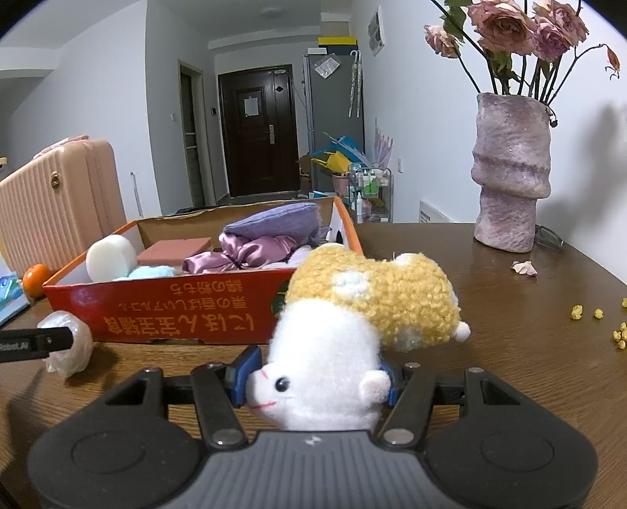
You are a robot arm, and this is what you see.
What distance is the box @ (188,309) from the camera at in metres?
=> around 0.22 metres
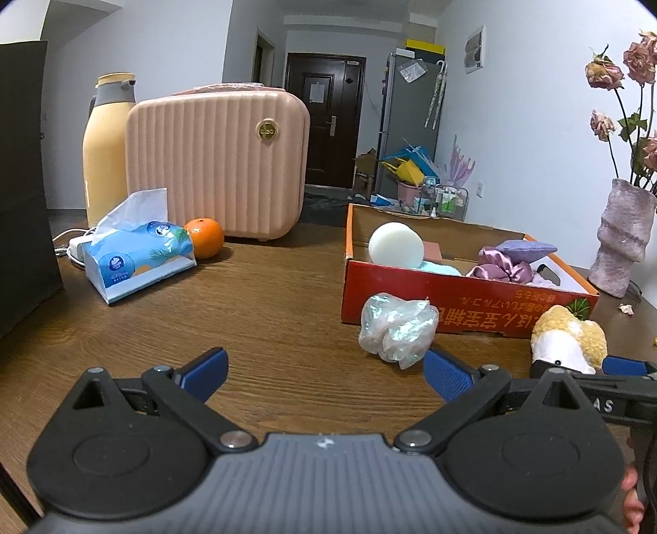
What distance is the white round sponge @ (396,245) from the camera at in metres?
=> around 0.33 metres
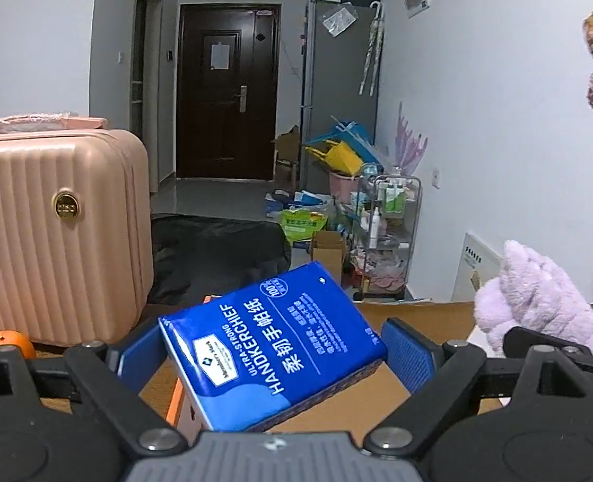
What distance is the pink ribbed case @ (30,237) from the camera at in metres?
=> around 0.33 metres
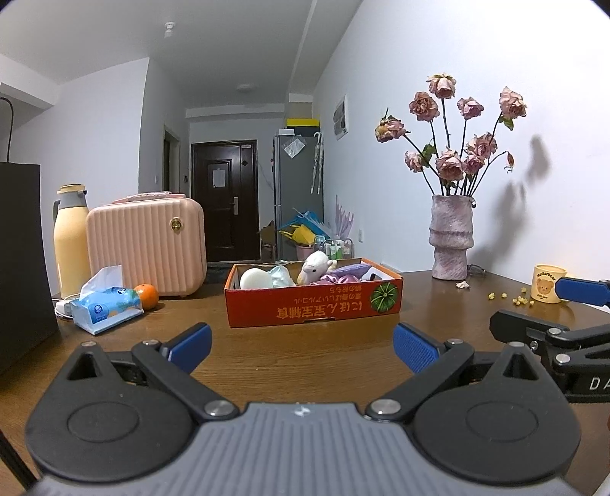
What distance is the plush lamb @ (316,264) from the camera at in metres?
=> around 0.60 metres
